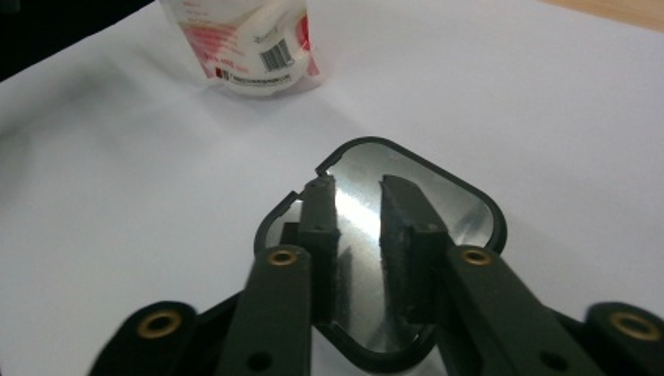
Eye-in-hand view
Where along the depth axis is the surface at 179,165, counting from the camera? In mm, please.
The camera is 280 mm from the surface at 179,165.
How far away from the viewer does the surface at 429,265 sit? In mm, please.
Somewhere near 80 mm.
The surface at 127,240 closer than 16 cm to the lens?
nope
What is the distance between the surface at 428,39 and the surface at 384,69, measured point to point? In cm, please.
~5.5 cm
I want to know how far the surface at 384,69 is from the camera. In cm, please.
Depth: 30.0 cm.
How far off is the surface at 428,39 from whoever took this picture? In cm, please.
I'd say 31.3 cm.
